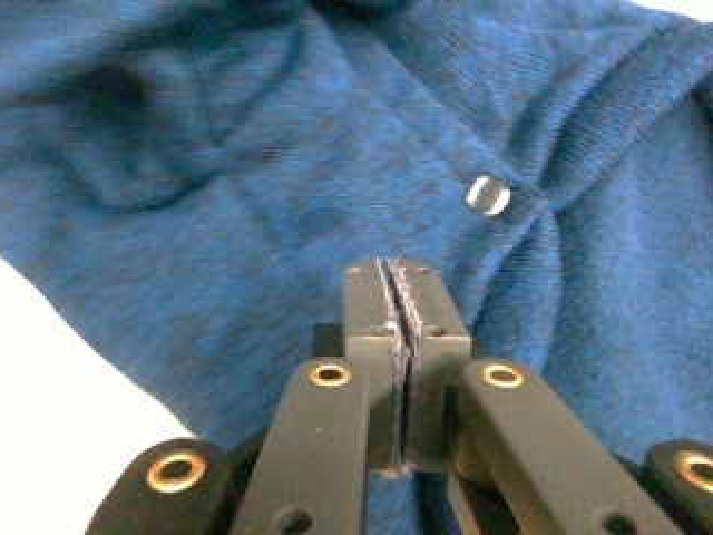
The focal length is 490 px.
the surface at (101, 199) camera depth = 13.6 cm
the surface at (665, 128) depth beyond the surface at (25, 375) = 5.1 cm
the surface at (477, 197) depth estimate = 15.5 cm
